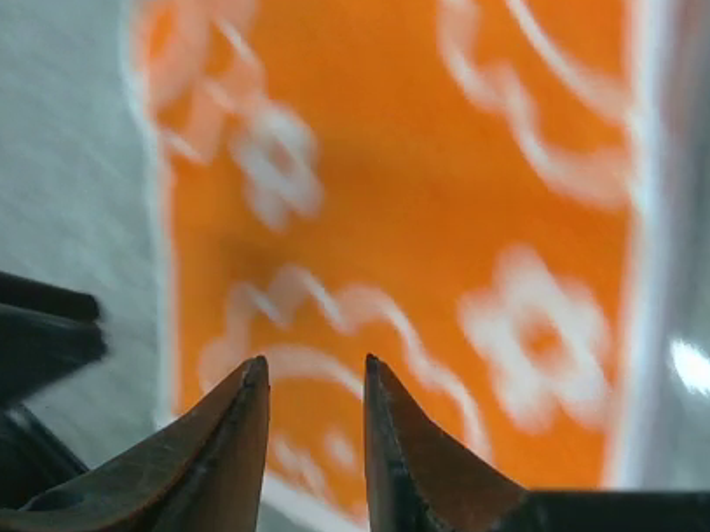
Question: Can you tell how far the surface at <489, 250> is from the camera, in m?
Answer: about 0.224m

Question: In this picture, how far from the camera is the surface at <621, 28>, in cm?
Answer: about 18.8cm

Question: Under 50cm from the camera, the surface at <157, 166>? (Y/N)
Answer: Y

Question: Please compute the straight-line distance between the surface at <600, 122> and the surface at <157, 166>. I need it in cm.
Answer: about 24.3cm

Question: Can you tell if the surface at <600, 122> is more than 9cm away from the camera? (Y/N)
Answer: Y

